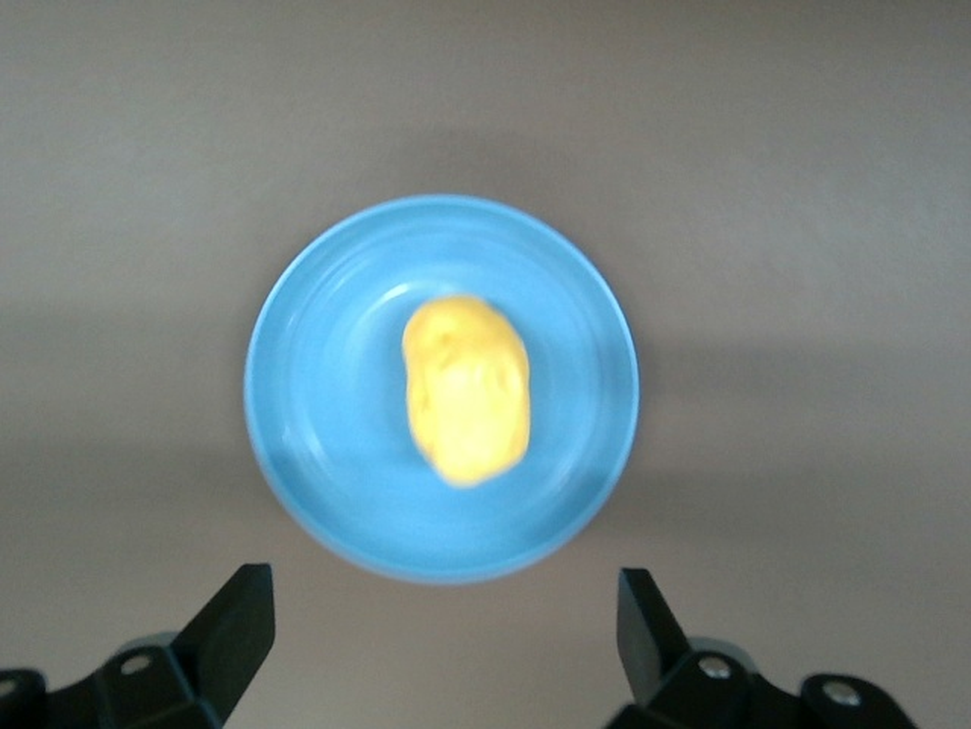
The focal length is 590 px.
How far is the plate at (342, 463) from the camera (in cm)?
30.1
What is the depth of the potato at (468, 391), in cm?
28.6
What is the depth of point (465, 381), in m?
0.268
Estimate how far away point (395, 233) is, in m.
0.291
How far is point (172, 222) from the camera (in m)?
0.302
